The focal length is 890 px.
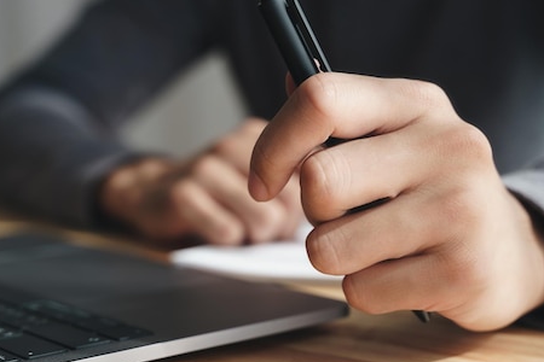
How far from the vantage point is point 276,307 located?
1.61 ft

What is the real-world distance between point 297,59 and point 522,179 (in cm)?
18

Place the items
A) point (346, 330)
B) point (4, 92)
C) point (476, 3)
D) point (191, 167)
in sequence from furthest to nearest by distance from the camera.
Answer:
point (4, 92), point (476, 3), point (191, 167), point (346, 330)

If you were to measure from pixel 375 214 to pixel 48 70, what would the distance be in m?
0.87

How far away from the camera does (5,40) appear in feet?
7.33

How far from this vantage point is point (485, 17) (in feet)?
3.26

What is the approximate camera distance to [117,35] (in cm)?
122

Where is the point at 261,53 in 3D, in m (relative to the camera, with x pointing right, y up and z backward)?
(-0.01, 0.17, -1.22)

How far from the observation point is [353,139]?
0.44 meters

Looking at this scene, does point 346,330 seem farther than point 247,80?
No

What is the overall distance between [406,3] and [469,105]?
0.49ft

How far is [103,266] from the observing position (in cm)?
64

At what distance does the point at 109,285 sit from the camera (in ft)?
1.86

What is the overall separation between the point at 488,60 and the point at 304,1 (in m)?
0.26

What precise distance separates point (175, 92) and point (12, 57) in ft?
1.69

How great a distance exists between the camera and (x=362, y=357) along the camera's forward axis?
17.7 inches

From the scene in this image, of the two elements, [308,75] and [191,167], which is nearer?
[308,75]

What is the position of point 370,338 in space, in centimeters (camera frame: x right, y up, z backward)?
(5, -9, -48)

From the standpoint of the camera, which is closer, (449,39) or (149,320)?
(149,320)

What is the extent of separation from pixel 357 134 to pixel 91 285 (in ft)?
0.74

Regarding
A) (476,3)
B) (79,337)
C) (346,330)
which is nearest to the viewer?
(79,337)

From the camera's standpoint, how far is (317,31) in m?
1.12

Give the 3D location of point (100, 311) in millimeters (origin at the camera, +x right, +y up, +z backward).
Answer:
(-93, -71, -484)
